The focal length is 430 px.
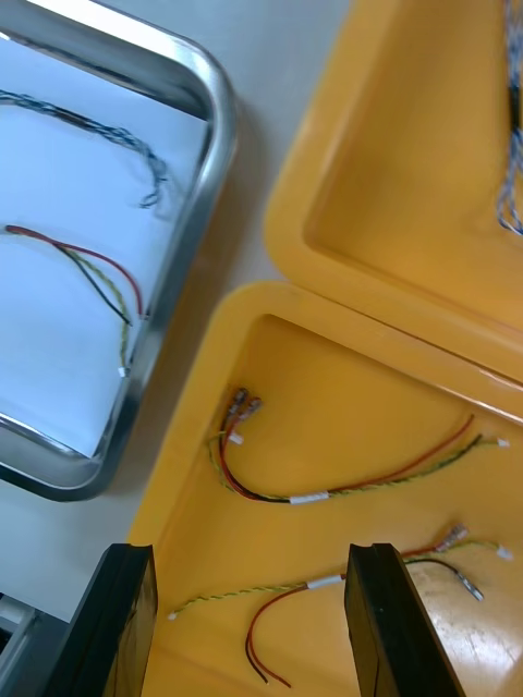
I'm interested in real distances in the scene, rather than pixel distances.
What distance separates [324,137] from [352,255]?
0.082 m

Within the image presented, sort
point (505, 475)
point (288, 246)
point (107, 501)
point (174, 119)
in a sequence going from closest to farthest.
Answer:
point (288, 246) → point (174, 119) → point (505, 475) → point (107, 501)

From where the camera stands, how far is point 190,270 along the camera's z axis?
215mm

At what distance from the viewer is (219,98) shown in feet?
0.634

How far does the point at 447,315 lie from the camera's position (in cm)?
17.5

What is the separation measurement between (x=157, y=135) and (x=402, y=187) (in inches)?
5.22

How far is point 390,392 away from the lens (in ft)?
0.820

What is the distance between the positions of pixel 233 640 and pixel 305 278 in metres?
0.273

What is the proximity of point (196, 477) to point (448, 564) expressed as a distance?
17.0 centimetres

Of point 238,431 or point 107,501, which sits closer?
point 238,431

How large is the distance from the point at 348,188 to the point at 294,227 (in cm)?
7.4

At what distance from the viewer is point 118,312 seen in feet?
0.834

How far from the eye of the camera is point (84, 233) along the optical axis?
24.5cm

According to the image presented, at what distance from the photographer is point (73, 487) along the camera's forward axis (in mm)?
253

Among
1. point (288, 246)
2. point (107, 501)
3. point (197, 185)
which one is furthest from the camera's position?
point (107, 501)

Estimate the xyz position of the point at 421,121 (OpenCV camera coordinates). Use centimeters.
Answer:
(8.5, -11.4, 21.5)

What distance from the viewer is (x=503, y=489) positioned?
0.838 feet

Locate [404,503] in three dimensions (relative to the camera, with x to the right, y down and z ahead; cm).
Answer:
(9.4, 9.6, 26.5)

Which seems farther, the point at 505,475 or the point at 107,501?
the point at 107,501

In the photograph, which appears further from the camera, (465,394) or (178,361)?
(178,361)

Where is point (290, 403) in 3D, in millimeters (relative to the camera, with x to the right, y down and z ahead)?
(23, 33, 258)

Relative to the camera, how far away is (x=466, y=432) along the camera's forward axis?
0.250 meters

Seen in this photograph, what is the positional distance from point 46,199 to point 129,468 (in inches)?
6.83
